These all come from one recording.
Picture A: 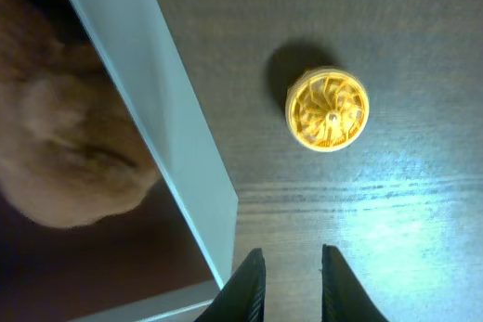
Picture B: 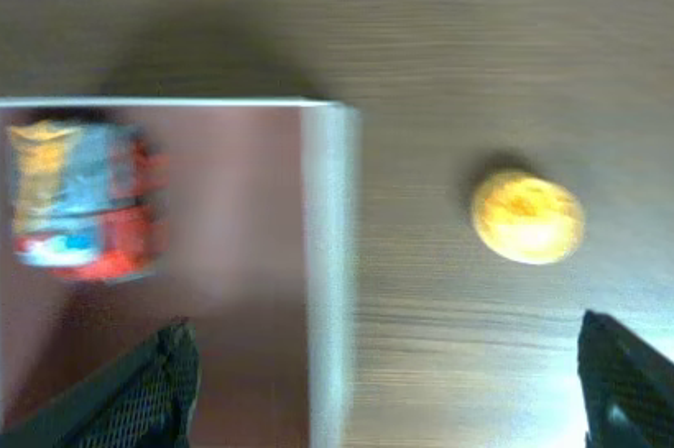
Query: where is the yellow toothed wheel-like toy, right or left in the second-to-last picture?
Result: right
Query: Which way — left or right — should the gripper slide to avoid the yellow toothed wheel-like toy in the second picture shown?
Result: left
